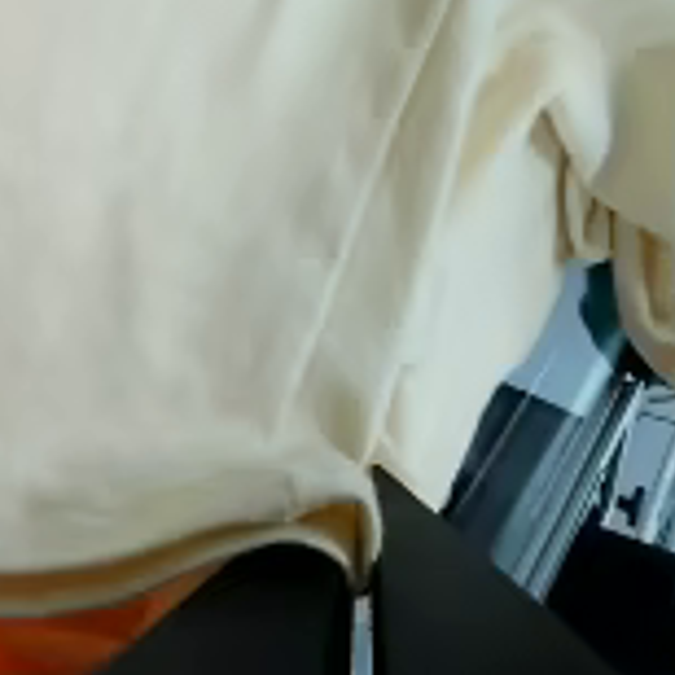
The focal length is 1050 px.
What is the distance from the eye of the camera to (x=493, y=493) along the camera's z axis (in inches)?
22.27

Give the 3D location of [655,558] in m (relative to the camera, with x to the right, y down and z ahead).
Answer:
(0.201, 0.140, 0.662)

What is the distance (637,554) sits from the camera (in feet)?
2.177

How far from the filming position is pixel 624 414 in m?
0.753

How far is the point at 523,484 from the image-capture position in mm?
595

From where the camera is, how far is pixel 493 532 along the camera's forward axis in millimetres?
575

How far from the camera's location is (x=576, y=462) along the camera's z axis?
0.698 meters

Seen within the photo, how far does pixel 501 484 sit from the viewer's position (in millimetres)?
573

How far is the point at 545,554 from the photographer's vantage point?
647 mm

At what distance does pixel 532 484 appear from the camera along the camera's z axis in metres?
0.618
